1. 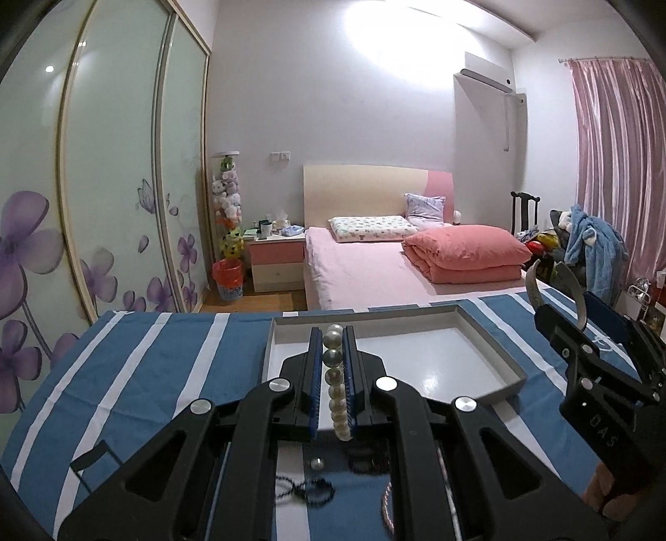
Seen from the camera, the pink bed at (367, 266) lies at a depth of 1.47 meters.
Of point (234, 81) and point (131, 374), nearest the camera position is point (131, 374).
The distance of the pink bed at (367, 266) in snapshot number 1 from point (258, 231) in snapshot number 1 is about 1.04 meters.
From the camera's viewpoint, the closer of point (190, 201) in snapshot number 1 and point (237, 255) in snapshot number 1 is point (190, 201) in snapshot number 1.
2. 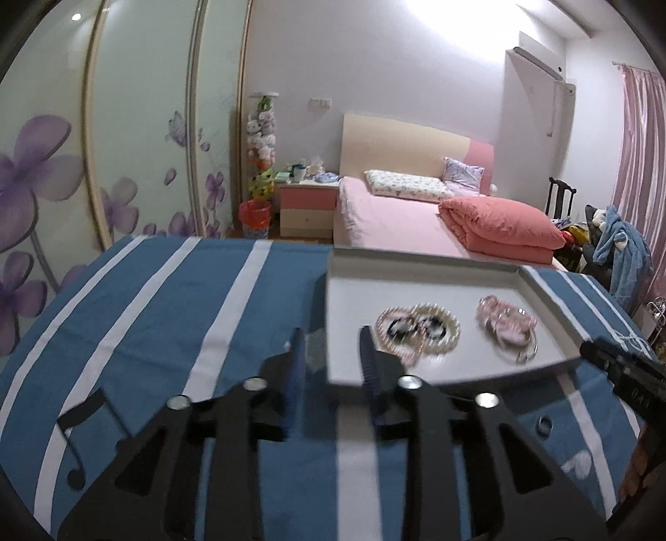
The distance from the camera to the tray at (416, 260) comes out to 0.34 meters.
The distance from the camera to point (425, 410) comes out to 0.06 meters.
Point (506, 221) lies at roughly 1.06 meters from the camera.
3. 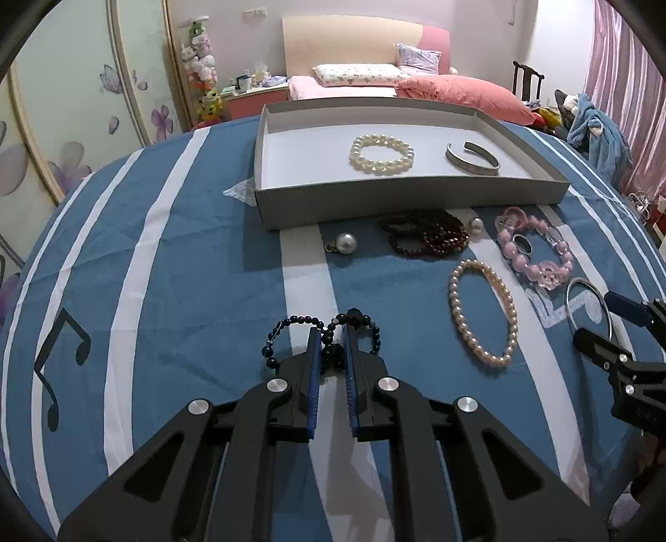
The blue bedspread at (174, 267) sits 0.16 meters from the camera.
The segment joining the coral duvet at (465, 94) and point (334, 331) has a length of 1.33 meters.
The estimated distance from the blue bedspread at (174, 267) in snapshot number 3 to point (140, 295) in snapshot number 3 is 0.03 meters.
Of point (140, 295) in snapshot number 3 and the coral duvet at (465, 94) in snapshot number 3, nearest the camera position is point (140, 295) in snapshot number 3.
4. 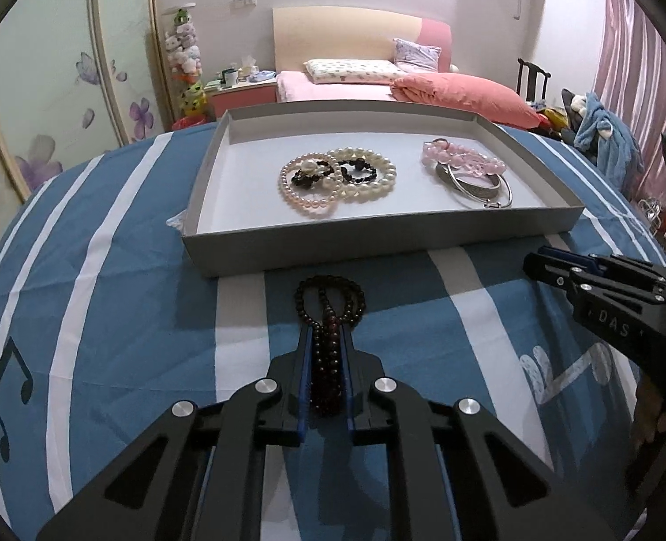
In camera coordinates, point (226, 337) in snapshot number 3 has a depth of 0.13 meters.
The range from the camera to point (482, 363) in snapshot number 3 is 0.12 meters.
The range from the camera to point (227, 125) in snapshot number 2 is 1.59 meters.
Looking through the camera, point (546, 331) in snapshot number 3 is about 0.12 meters away.
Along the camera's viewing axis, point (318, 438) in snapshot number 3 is 0.10 meters out.
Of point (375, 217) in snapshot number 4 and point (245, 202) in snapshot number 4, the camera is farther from point (245, 202) in snapshot number 4.
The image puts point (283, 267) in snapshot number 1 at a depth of 2.02 meters.
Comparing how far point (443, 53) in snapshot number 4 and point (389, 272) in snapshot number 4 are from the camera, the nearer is point (389, 272) in snapshot number 4.
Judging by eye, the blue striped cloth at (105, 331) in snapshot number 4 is 0.12 meters from the camera.
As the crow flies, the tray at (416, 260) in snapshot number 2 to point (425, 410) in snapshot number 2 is 0.30 meters.
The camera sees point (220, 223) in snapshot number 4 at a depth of 0.17 meters.
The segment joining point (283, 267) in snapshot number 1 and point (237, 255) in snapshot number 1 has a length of 0.41 meters.
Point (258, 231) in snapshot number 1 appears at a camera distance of 2.05 meters.
